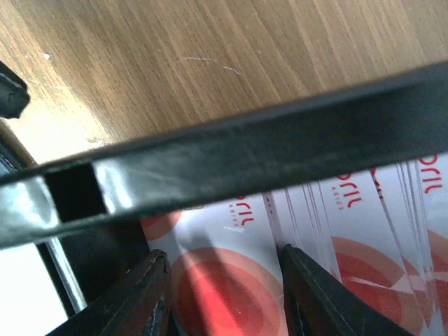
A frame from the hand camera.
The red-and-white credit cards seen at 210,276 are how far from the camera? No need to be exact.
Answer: 10 cm
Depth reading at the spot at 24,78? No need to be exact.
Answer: 11 cm
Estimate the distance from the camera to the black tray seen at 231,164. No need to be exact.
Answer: 3 cm
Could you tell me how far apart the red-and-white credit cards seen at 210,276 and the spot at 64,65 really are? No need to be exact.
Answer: 10 cm
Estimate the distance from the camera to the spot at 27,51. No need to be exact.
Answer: 11 cm
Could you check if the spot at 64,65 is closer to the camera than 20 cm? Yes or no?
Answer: Yes
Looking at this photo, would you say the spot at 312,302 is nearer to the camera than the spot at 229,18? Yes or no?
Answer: Yes
